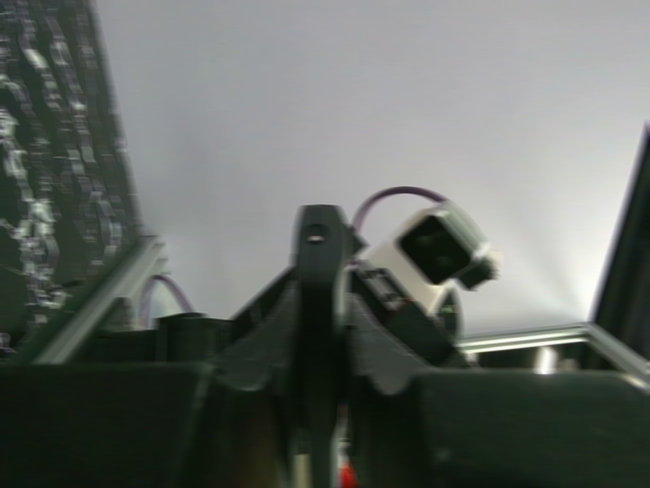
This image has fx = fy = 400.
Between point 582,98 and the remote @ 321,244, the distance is 32.1 in.
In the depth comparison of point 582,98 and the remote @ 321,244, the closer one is the remote @ 321,244.
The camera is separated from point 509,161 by 29.4 in.
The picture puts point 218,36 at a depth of 24.3 in.
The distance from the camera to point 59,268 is 15.8 in.
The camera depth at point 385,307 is 10.2 in.
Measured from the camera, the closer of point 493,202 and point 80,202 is point 80,202.
